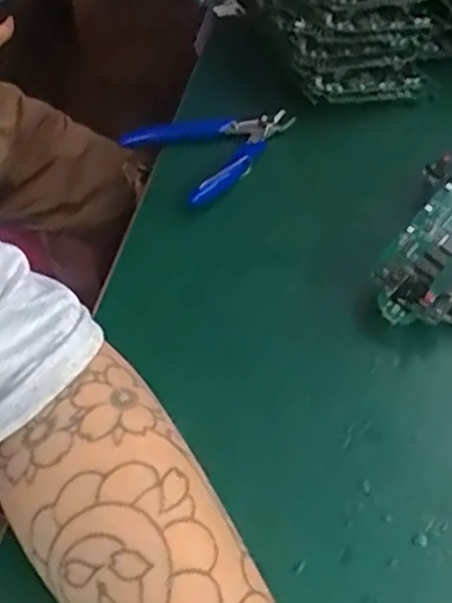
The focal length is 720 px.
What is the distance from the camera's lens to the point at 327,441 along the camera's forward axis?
351mm

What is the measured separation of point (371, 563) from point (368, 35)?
1.287 ft

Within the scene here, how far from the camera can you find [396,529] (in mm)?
318

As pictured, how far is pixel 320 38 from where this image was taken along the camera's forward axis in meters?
0.52

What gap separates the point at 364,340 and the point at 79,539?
19.6 cm

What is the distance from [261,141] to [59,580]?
13.49 inches

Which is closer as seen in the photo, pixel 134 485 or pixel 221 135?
pixel 134 485

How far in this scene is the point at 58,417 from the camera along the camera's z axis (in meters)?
0.28

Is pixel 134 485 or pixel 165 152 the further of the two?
pixel 165 152

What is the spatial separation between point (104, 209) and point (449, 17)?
48.1 cm

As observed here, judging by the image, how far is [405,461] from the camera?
0.34 meters

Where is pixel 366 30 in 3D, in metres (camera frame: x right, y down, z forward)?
(0.108, -0.208, 0.540)

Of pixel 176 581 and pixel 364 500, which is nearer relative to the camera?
pixel 176 581

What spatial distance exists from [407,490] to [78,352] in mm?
158

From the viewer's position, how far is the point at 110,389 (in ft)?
0.94

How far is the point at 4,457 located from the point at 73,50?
1.24m

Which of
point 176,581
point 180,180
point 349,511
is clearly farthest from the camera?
point 180,180

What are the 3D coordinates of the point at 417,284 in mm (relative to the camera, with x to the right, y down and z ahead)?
(102, -9, 387)

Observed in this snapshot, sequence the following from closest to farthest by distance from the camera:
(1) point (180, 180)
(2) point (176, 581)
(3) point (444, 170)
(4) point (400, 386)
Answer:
(2) point (176, 581), (4) point (400, 386), (3) point (444, 170), (1) point (180, 180)

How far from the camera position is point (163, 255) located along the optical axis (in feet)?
1.56

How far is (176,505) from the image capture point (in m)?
0.26

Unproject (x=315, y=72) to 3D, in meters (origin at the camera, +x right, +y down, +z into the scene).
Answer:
(0.070, -0.177, 0.548)

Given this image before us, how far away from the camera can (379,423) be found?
0.35 metres
